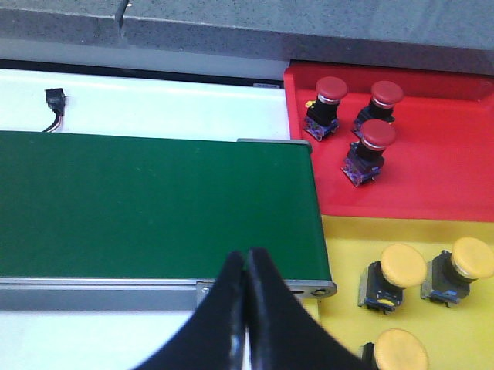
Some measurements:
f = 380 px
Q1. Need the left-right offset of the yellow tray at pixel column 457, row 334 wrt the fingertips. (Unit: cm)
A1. 19.3 cm right

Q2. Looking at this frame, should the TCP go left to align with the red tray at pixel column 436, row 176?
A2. no

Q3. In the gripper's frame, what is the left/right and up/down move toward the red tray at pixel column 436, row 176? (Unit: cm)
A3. 23.1 cm right, then 9.6 cm down

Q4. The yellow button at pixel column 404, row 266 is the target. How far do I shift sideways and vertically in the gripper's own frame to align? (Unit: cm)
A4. 12.5 cm right, then 10.7 cm down

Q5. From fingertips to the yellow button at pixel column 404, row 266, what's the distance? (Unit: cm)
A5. roughly 23.5 cm

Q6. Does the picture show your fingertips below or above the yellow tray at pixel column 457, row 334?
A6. above

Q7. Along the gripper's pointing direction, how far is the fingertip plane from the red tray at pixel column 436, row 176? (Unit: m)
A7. roughly 0.346 m

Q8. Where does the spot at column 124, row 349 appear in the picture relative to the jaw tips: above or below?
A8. below

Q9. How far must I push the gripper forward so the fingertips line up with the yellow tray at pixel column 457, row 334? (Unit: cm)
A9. roughly 18.5 cm

